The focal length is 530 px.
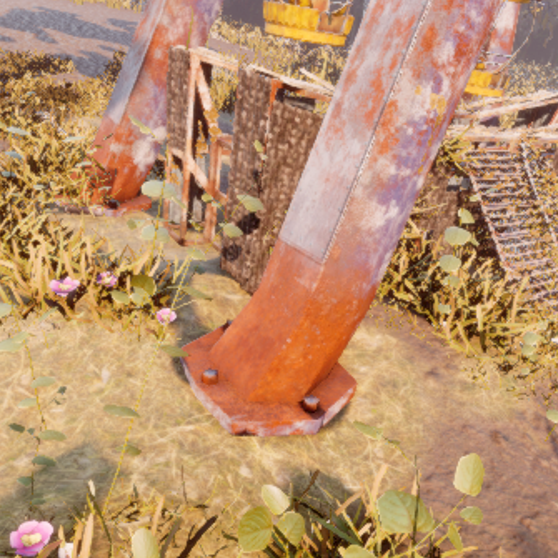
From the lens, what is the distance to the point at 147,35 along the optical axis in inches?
498

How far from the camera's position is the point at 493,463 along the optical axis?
716cm

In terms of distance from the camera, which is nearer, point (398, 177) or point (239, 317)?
point (398, 177)

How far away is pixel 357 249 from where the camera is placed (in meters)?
7.16

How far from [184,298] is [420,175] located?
438 cm

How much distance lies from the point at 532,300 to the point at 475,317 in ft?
8.13

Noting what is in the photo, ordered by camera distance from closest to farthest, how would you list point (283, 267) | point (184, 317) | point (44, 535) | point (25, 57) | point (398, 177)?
point (44, 535) < point (398, 177) < point (283, 267) < point (184, 317) < point (25, 57)

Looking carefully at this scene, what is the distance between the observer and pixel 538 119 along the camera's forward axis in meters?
19.2

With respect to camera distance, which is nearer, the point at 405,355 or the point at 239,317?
the point at 239,317

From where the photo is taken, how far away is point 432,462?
7173mm

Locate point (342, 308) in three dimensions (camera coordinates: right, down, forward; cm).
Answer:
(89, 42, 734)

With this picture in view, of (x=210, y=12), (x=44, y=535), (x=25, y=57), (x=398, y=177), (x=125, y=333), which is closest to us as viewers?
(x=44, y=535)

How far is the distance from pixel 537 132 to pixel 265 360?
1063 cm

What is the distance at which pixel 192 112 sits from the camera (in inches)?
439

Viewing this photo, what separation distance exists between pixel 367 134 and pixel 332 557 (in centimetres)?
497

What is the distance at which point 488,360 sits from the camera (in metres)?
9.07

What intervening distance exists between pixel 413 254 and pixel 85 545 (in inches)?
400

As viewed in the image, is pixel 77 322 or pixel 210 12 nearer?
pixel 77 322

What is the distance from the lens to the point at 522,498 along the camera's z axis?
6517 millimetres

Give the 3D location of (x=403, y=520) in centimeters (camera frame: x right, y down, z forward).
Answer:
(85, 164, 352)

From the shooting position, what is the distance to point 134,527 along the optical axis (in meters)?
5.14

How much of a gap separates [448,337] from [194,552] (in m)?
5.87

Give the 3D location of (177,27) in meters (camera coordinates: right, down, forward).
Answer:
(-2.28, -5.71, 12.47)
